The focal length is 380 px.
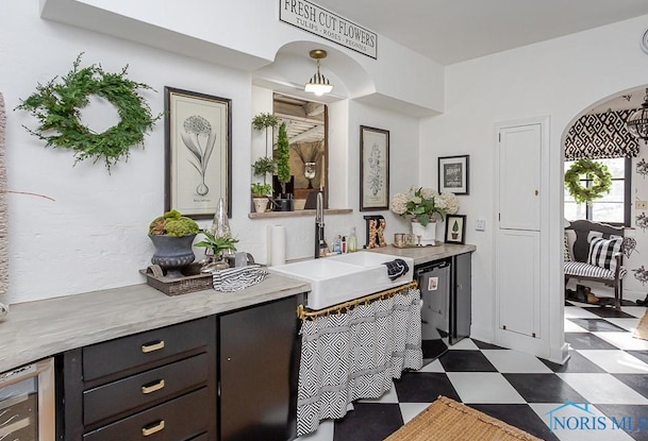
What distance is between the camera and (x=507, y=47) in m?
3.29

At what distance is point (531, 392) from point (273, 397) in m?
1.84

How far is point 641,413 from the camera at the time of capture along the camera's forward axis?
7.68 ft

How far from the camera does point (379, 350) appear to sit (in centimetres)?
243

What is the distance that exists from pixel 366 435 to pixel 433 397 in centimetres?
64

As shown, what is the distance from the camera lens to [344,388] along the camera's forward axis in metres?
2.19

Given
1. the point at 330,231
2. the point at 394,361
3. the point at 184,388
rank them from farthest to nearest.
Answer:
the point at 330,231, the point at 394,361, the point at 184,388

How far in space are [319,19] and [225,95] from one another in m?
0.84

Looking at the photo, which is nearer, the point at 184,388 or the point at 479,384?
the point at 184,388

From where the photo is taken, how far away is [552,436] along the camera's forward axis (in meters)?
2.13

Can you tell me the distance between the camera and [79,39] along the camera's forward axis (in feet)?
5.99

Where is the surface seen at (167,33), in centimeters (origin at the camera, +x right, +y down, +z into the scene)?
(-78, -93, 187)

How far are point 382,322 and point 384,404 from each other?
21.3 inches

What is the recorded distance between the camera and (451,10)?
2.62 meters

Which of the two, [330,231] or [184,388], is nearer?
[184,388]

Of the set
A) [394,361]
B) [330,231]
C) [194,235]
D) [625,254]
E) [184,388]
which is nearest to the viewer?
[184,388]

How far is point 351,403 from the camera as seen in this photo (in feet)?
7.84

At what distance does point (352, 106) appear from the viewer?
3226 millimetres

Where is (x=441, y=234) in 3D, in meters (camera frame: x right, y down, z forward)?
(1.18, 0.14, 3.83)

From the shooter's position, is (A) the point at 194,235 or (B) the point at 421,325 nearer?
(A) the point at 194,235

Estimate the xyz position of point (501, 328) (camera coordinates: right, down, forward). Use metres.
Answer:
(1.61, 0.98, 3.42)

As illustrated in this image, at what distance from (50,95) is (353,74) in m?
2.04

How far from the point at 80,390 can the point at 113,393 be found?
0.12 metres
